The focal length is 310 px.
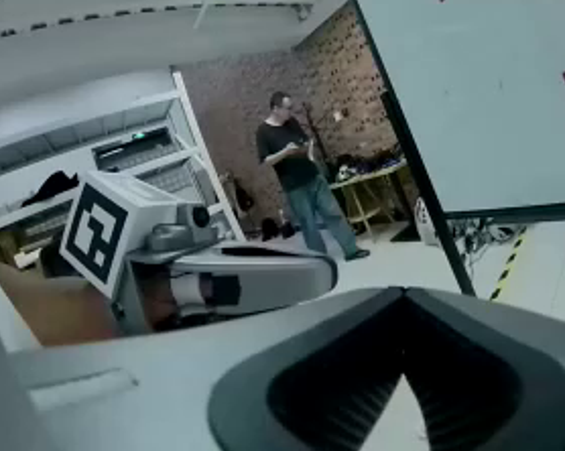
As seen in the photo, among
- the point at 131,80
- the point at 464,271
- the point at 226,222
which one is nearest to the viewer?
the point at 464,271

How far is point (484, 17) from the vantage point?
329 mm

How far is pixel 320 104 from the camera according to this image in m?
3.697

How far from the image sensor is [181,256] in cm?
24.0

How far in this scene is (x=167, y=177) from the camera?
2.639 meters

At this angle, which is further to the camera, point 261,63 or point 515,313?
point 261,63

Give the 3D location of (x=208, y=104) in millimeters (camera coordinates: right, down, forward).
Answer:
(-1534, -2229, 5921)

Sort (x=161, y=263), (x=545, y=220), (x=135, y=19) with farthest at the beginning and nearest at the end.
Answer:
(x=135, y=19)
(x=545, y=220)
(x=161, y=263)

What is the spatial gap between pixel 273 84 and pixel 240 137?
146.7 centimetres

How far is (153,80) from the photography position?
4.658 metres

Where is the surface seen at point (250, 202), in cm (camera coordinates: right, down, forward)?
(-59.0, -42.4, 605.9)

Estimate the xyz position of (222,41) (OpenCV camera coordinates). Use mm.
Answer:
(-763, -1879, 3048)

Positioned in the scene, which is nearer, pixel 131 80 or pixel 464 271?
pixel 464 271

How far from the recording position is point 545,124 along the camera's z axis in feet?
1.091

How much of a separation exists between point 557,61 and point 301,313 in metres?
0.472

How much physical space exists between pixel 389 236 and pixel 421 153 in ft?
9.225

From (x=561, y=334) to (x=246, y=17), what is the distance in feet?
12.391

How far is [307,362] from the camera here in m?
0.077

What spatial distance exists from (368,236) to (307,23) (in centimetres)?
271.6

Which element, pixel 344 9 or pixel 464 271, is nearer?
pixel 464 271

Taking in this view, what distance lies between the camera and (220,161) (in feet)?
20.926

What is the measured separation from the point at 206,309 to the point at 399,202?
10.929 ft

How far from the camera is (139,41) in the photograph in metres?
2.691
